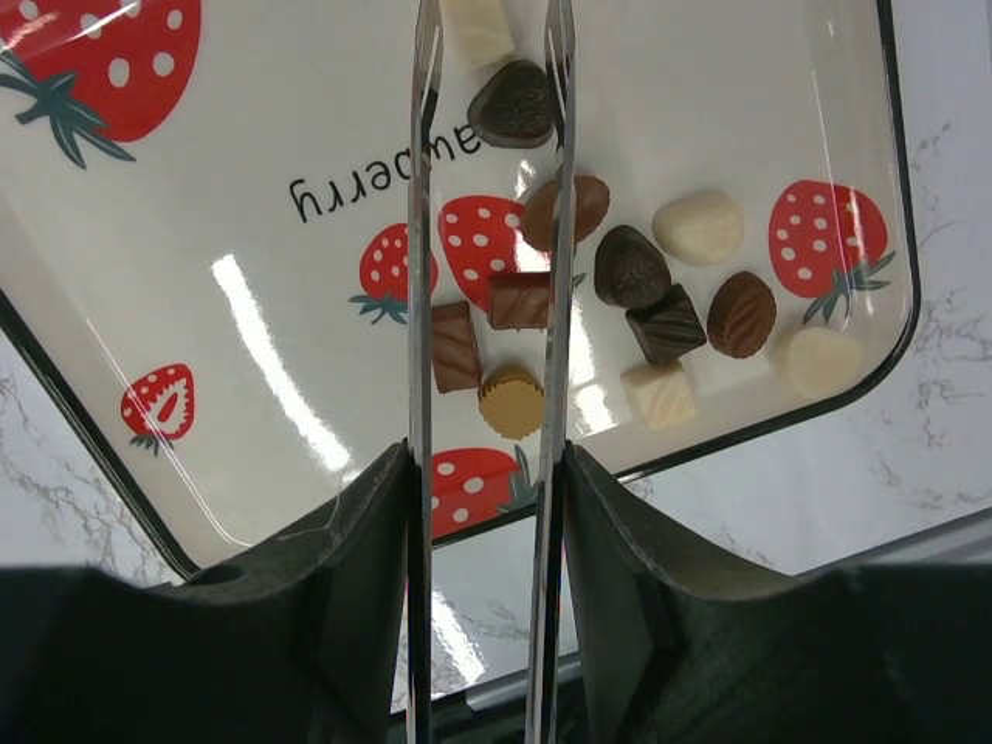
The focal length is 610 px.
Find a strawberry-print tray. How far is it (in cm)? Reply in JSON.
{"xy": [205, 155], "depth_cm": 23.1}
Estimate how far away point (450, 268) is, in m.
0.253
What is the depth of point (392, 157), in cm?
23.5
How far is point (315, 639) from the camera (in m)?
0.064
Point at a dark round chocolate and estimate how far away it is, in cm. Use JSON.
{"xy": [512, 115], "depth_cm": 21.9}
